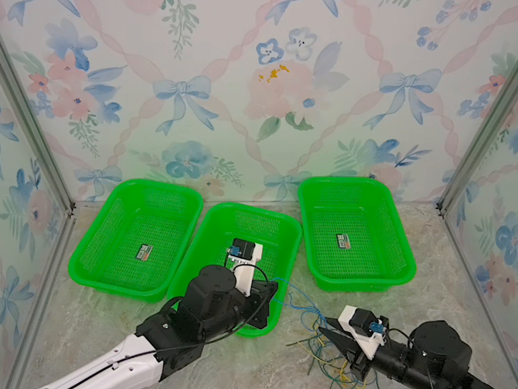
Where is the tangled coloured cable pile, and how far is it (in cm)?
(323, 354), 91.6 cm
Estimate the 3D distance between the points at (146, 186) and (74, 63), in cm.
38.0
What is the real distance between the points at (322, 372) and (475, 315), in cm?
44.6
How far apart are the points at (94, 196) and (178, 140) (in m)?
0.352
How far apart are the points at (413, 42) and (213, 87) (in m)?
0.472
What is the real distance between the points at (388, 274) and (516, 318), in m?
0.303
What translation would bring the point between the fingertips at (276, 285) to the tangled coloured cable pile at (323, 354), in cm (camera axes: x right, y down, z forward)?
12.7, 17.8, 16.8
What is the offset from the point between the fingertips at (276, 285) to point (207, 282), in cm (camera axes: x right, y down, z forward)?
-11.8, -2.3, -18.6
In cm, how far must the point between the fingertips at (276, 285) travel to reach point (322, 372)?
26.8
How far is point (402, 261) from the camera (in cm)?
99.6
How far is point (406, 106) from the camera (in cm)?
101.4
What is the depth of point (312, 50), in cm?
91.1
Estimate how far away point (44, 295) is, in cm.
105.9
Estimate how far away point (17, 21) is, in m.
0.853
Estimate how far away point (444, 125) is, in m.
1.060
